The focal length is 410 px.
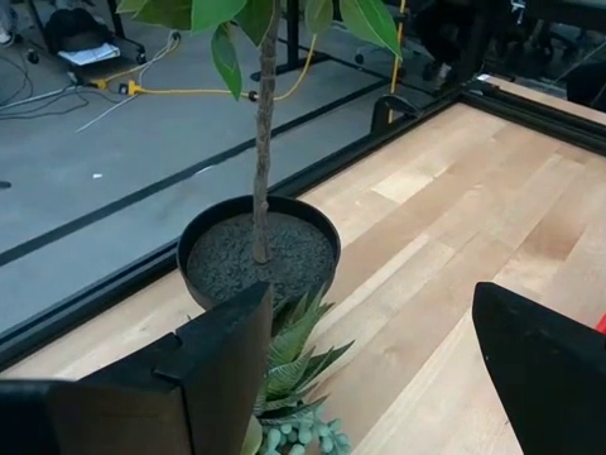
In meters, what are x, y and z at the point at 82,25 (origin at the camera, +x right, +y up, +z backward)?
(-1.732, 1.587, -3.314)

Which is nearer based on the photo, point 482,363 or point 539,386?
point 539,386

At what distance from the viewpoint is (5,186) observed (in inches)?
84.56

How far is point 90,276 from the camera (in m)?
1.692

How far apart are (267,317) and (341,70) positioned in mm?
3785

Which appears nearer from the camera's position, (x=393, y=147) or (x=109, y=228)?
(x=393, y=147)

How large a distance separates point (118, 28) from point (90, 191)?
2.103 meters

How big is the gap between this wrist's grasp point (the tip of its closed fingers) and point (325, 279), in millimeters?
177

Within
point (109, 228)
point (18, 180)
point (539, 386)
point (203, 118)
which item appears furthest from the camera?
point (203, 118)

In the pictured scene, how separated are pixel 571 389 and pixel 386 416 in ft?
0.894

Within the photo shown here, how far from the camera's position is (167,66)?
11.510 ft

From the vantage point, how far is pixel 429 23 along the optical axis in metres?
2.531

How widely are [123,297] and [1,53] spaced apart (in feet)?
13.557

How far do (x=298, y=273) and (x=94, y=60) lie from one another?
357.8 cm

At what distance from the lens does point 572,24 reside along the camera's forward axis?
0.923 metres

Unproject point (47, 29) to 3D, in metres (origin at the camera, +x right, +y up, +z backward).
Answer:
(-1.958, 1.517, -3.241)

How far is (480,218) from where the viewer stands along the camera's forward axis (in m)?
0.500

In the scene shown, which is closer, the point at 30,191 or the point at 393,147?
the point at 393,147

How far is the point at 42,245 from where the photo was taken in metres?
1.824

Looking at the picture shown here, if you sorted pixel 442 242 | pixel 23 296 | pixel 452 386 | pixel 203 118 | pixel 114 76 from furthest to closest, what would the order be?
pixel 114 76, pixel 203 118, pixel 23 296, pixel 442 242, pixel 452 386

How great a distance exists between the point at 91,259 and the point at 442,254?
168.3 cm

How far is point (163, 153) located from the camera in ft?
8.092

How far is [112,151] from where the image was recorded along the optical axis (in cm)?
246.7

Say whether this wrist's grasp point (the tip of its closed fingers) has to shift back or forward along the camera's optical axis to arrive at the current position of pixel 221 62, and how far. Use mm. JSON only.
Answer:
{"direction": "forward", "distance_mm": 91}

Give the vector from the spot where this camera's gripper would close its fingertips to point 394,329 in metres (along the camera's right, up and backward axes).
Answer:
(0.068, -0.073, -0.260)

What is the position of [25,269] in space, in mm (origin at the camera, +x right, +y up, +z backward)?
(-1123, -173, -1709)

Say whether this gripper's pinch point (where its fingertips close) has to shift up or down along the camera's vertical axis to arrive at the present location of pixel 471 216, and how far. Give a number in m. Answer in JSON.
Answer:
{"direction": "up", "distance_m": 0.034}
